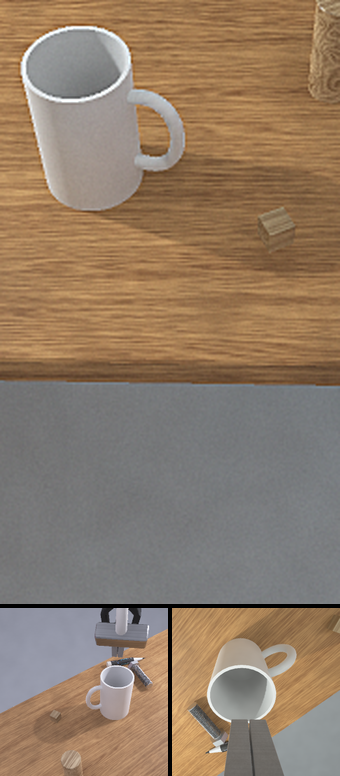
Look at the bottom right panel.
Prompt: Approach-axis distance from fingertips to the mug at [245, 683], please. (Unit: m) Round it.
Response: 0.17 m

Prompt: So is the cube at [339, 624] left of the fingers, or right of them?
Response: right

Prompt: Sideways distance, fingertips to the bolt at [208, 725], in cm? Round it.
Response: 6 cm to the left

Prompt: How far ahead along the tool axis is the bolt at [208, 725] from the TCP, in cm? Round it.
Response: 17 cm

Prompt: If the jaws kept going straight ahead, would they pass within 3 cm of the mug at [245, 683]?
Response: nope

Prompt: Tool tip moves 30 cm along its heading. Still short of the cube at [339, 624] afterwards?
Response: nope

